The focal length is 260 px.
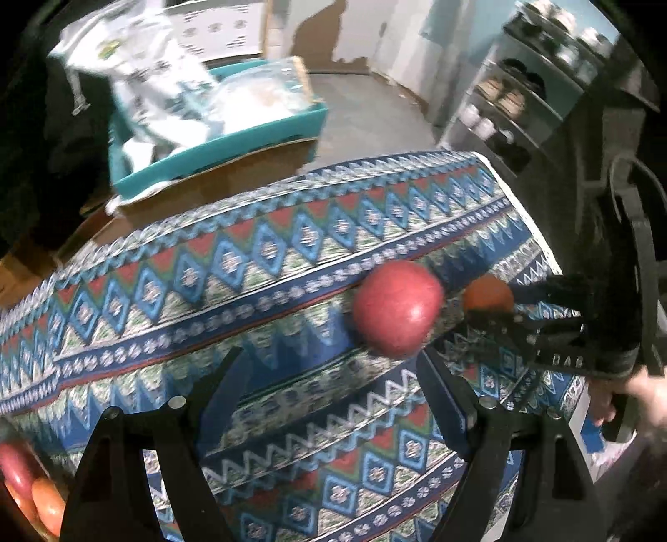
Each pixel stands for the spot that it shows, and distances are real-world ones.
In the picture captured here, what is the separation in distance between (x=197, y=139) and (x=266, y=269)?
280 mm

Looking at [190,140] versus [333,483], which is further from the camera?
[190,140]

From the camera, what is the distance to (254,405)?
168 millimetres

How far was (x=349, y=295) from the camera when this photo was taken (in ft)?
0.730

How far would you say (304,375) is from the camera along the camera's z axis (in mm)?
187

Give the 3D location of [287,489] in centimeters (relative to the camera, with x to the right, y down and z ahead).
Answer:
(-3.3, 15.5, 14.2)

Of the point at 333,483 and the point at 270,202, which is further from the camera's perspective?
the point at 270,202

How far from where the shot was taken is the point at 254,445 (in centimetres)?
15.3

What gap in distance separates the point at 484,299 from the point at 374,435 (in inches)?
5.45

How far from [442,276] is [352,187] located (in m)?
0.132

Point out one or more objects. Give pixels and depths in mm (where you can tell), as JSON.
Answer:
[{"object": "red apple", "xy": [396, 308], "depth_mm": 161}, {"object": "patterned tablecloth", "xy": [208, 292], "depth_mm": 189}, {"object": "smaller orange", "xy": [487, 294], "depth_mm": 174}, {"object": "teal box", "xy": [217, 145], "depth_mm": 289}, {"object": "shoe rack", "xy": [521, 95]}]

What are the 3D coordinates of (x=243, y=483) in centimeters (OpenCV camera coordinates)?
(-6.5, 14.8, 13.6)

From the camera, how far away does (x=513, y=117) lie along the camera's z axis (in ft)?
2.084

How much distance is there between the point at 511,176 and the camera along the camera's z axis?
2.528ft

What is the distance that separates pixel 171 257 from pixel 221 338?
0.080 metres

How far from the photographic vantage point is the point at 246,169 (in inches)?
14.28

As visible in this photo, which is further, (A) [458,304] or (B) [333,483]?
(A) [458,304]

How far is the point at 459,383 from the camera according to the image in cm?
8.2
